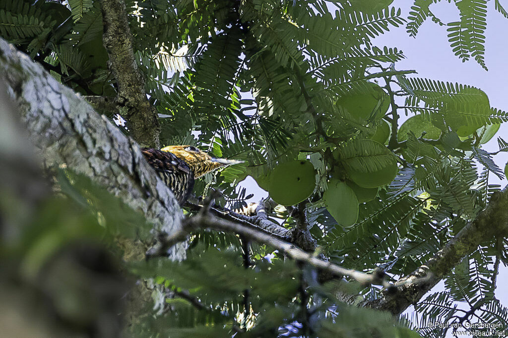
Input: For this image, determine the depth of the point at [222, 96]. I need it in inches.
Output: Somewhere near 26.4 in.
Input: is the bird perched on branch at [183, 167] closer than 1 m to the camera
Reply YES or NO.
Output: YES
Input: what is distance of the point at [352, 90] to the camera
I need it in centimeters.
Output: Maybe 62.6 cm.
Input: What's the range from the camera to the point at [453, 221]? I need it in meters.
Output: 0.730 m from the camera.
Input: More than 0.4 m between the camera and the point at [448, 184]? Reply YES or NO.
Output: YES
